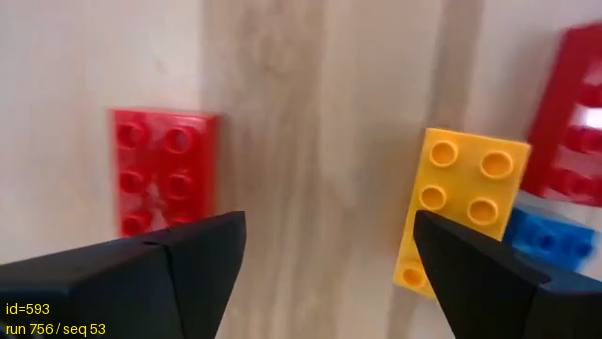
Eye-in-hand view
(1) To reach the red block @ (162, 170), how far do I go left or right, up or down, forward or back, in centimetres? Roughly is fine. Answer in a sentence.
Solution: The three-part move needed to put the fingertips on the red block @ (162, 170) is 6 cm left, 2 cm up and 0 cm back.
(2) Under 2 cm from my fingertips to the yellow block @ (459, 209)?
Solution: no
